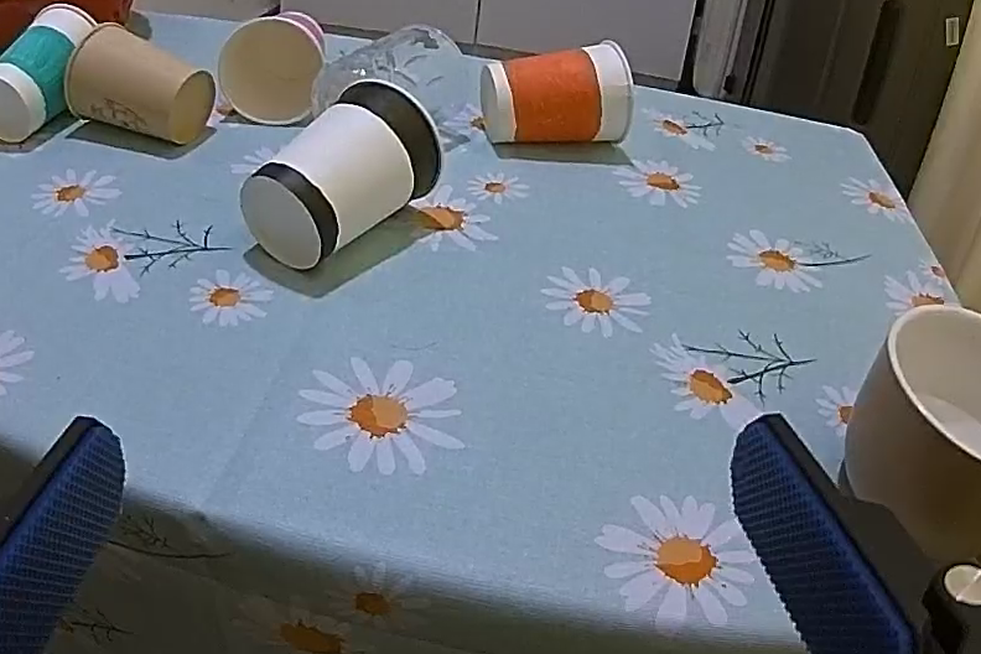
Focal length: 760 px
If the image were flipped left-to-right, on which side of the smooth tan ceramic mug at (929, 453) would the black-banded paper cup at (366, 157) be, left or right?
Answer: right
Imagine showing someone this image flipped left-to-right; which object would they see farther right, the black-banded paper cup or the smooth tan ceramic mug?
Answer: the black-banded paper cup
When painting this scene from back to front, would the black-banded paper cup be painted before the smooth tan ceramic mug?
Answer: yes
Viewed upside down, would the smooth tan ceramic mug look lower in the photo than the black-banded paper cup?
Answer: no
